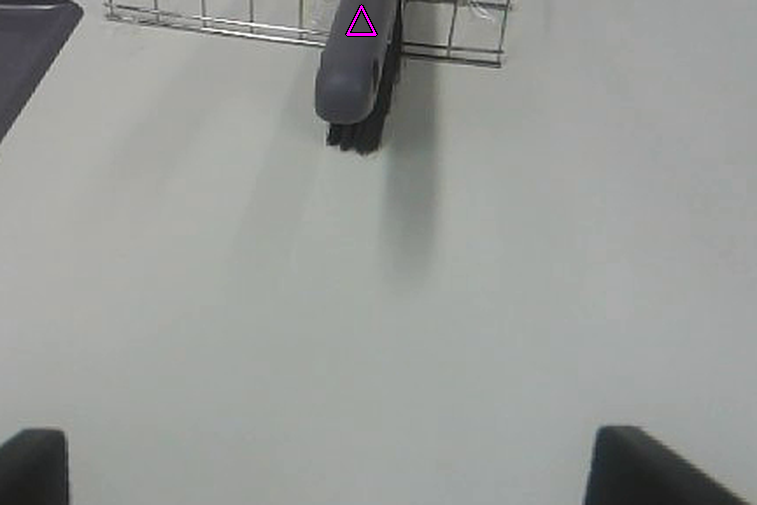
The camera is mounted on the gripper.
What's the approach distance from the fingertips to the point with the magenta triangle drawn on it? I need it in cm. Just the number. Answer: 35.9
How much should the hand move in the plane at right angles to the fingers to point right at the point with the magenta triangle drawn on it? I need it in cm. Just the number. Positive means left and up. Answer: -2.5, 2.7
